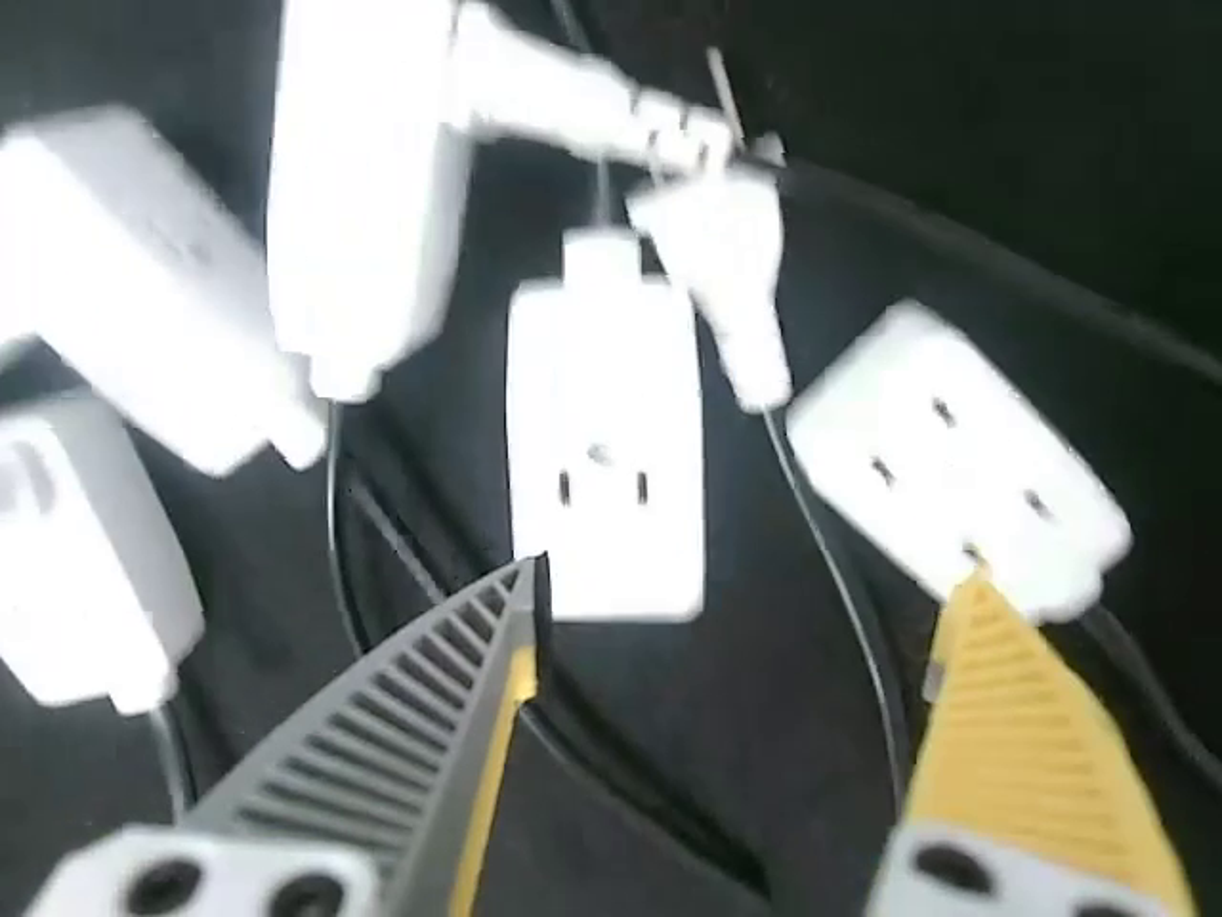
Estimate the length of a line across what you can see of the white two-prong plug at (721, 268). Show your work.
Real size ≈ 3.9 cm
Edges: (695, 174), (761, 413)
Size in the image = √((761 − 695)² + (413 − 174)²) = 248 px
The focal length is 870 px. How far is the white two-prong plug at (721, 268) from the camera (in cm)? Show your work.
Distance from the camera = focal length × real size ÷ size in the image = 870 × 3.9 ÷ 248 = 13.7 cm
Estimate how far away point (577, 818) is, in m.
0.178
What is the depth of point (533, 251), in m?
0.140
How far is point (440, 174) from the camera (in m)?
0.118
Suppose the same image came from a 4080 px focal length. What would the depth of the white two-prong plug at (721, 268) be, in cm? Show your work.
Distance from the camera = focal length × real size ÷ size in the image = 4080 × 3.9 ÷ 248 = 64.2 cm
